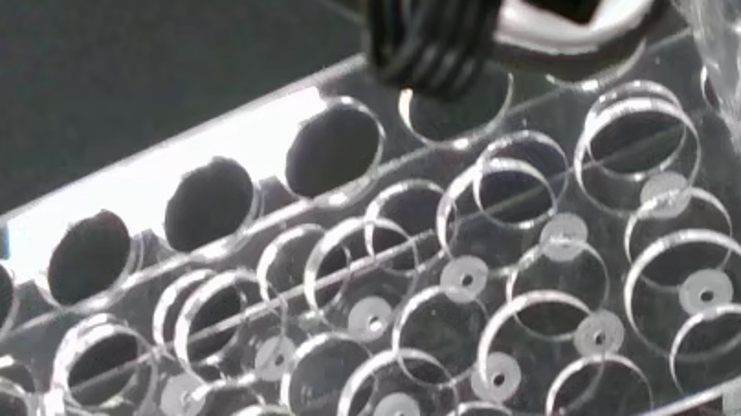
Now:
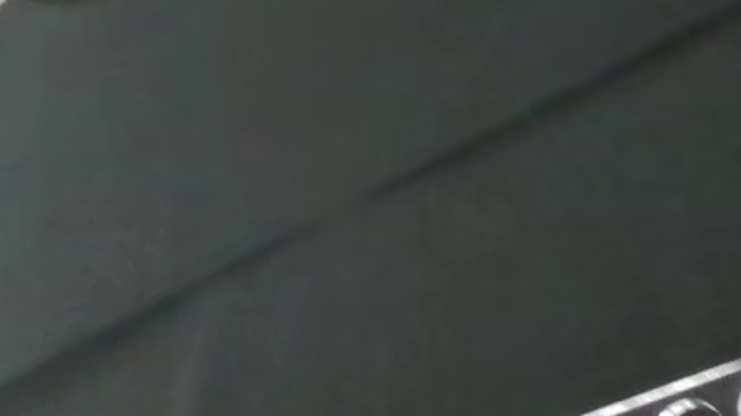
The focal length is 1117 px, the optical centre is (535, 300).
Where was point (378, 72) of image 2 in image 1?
out of view
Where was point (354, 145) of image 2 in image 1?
out of view
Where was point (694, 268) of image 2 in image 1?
[238, 13]
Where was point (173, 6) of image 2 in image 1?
out of view
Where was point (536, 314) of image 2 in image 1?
[26, 94]
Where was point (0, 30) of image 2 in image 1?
out of view
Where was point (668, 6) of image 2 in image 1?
out of view
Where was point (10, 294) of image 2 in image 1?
out of view
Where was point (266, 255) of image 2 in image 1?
out of view
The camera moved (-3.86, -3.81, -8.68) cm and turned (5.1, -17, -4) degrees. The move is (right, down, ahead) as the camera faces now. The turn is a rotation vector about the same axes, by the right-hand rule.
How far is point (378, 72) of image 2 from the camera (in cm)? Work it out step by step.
Match in image 1: out of view, so can't triangulate
Depth by eye ≈ 53.6 cm
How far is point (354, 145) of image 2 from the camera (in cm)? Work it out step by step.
Match in image 1: out of view, so can't triangulate
Depth by eye ≈ 52.3 cm
